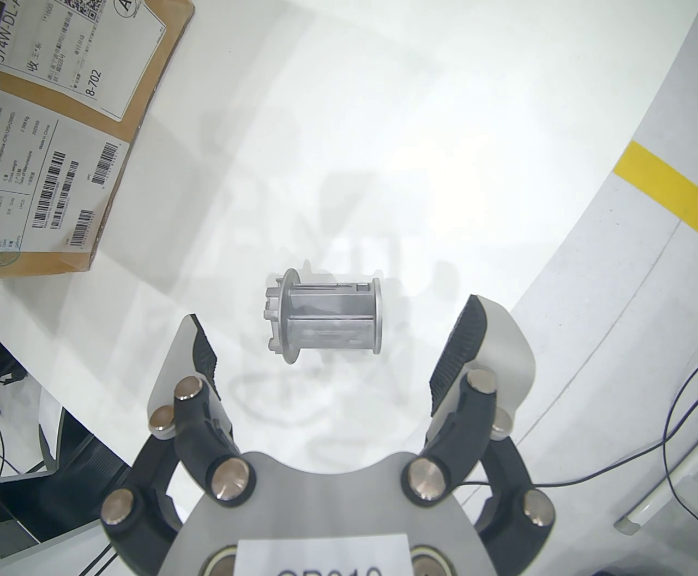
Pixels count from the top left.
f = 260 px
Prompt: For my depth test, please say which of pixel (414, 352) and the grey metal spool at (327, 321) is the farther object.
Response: pixel (414, 352)

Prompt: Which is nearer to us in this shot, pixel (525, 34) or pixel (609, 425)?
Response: pixel (525, 34)

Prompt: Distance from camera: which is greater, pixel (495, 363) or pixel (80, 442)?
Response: pixel (80, 442)

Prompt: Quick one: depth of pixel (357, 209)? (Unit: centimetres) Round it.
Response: 17

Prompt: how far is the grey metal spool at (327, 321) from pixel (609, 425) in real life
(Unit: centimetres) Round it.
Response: 99

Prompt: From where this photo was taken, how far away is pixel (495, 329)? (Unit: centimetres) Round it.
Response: 8

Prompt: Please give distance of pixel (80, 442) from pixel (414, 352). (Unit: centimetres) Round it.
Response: 92

